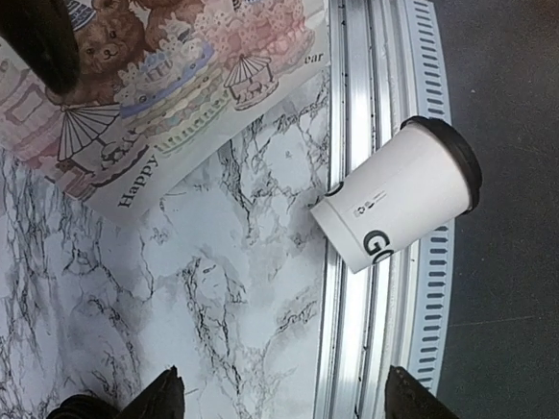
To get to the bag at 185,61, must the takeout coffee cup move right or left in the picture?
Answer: Left
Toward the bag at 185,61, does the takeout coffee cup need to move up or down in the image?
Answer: Up
